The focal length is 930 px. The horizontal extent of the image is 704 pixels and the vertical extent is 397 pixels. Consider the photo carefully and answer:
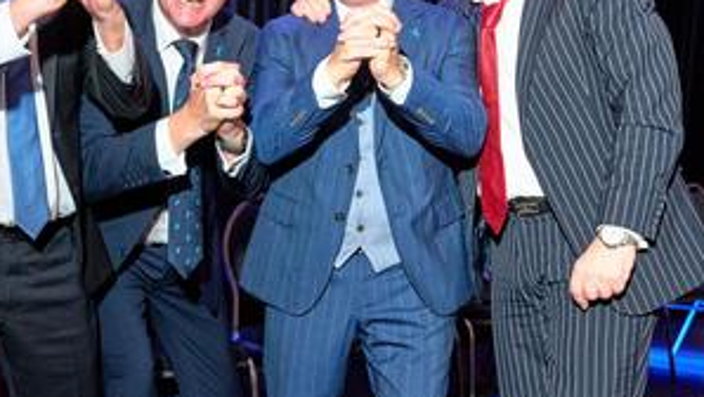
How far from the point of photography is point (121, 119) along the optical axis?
216cm

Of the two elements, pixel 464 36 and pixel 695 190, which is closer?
pixel 464 36

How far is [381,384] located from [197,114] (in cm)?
77

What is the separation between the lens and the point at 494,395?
4.86 metres

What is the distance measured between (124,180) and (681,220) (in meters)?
1.21

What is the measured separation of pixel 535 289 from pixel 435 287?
21cm

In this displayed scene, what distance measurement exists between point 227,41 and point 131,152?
0.50 m

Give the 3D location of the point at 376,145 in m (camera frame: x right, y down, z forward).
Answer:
(0.05, -0.12, 2.17)

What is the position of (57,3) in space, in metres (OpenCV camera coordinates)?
(-0.52, -0.35, 1.59)

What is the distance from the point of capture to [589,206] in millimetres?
1982

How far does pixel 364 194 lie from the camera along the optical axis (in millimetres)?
2189

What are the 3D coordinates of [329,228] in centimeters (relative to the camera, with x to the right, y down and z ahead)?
(-6, 7, 215)

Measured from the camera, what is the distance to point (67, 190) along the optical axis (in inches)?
76.9

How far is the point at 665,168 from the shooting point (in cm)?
191

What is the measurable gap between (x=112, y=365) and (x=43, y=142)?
58 centimetres

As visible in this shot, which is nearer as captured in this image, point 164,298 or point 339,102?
point 339,102

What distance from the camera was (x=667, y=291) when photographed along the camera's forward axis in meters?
1.95

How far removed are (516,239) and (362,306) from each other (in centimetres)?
38

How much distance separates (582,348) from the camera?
1.99m

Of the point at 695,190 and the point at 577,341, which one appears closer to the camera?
the point at 577,341

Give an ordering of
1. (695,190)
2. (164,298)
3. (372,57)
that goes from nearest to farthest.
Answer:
1. (372,57)
2. (164,298)
3. (695,190)

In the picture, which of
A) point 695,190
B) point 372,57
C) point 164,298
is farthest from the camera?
point 695,190

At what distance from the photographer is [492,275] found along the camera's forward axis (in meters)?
2.22
